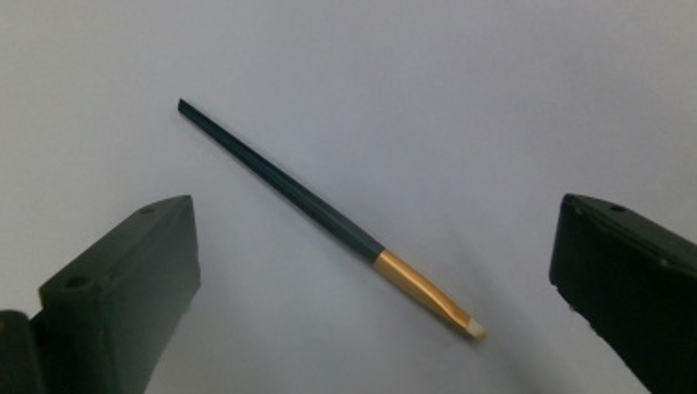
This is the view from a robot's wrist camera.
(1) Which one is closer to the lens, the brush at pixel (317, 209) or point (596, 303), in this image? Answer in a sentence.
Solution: Weighing the brush at pixel (317, 209) against point (596, 303) for camera distance, the nearer is point (596, 303).
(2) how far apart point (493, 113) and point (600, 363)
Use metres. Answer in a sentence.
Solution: The Euclidean distance from point (493, 113) to point (600, 363) measures 0.094 m.
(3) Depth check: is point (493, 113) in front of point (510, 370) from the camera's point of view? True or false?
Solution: false
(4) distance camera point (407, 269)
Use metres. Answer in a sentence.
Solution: Seen from the camera, point (407, 269) lies at a depth of 0.139 m.
